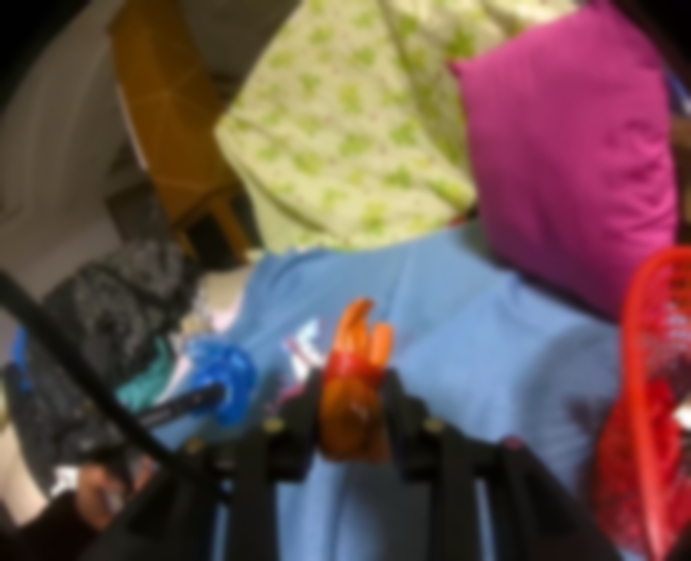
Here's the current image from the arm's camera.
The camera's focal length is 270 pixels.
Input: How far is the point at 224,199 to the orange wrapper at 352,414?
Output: Approximately 116.8 centimeters
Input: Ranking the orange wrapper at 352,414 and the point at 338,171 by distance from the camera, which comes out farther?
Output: The point at 338,171
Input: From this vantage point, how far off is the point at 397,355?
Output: Approximately 32.5 centimeters
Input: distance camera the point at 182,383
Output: Approximately 53.3 centimeters
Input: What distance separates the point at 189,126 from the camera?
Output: Approximately 83.3 centimeters
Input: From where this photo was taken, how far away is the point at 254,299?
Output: Approximately 72.7 centimeters
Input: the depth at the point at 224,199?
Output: Approximately 99.9 centimeters
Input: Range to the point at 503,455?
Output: Approximately 6.2 centimeters
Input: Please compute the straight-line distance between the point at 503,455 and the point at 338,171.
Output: Approximately 100.4 centimeters
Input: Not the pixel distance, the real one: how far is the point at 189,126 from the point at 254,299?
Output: Approximately 91.8 centimeters
